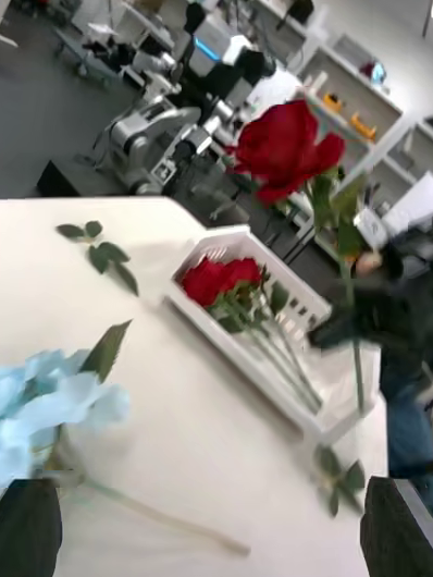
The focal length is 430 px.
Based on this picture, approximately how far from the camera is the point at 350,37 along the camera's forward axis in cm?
509.4

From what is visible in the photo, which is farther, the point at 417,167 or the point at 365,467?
the point at 417,167

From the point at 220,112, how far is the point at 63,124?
70.53 inches

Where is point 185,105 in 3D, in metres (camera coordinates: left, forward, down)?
(0.158, 2.147, -0.936)

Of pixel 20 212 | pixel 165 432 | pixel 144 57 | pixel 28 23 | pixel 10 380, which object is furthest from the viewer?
pixel 28 23

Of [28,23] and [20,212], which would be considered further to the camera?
[28,23]

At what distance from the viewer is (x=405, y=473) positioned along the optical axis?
1356 millimetres

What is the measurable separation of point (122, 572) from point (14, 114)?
3.193 m

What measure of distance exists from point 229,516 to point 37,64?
4.653 meters

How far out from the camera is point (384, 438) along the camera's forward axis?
84.3 centimetres

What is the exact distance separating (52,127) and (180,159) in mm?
1655

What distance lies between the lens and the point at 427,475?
4.270 feet

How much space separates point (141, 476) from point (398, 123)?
568.1 cm

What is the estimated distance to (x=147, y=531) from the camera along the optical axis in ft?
1.237

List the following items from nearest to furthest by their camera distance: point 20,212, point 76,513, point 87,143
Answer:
point 76,513
point 20,212
point 87,143

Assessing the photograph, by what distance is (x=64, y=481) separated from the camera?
36.2 centimetres

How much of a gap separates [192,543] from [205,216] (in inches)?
134.76

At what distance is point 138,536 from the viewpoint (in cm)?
36.9

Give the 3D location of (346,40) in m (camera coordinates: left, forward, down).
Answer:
(-1.588, 5.113, -3.032)

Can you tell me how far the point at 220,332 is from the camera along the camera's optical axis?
646mm

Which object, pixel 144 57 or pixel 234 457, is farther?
pixel 144 57

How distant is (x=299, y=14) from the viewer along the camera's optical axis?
5.136 meters

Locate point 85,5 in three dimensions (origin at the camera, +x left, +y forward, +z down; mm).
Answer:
(1900, 6020, -4100)
